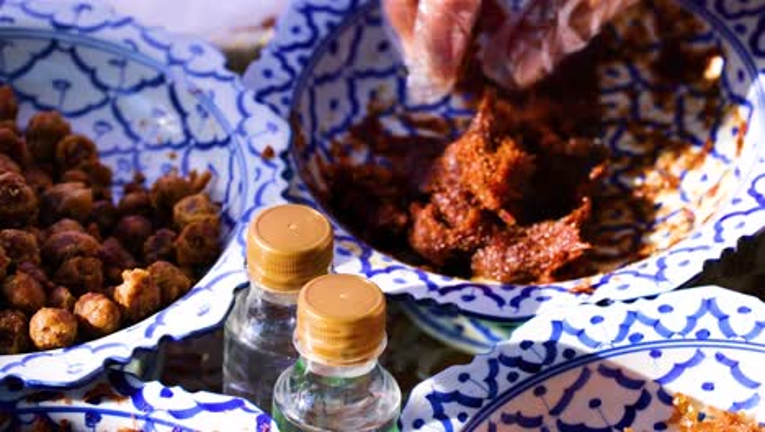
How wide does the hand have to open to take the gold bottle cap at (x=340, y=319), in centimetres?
3.1 cm, roughly.
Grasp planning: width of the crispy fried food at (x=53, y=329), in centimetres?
That'd be about 1.8 cm.
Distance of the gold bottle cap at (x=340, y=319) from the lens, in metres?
Somewhere near 0.651 m.
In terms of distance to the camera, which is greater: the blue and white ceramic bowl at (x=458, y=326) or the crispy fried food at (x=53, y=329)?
The blue and white ceramic bowl is the more distant one.
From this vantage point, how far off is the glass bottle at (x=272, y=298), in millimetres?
730 mm.
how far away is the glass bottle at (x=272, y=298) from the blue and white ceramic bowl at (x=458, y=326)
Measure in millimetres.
Straight line: 141 mm.
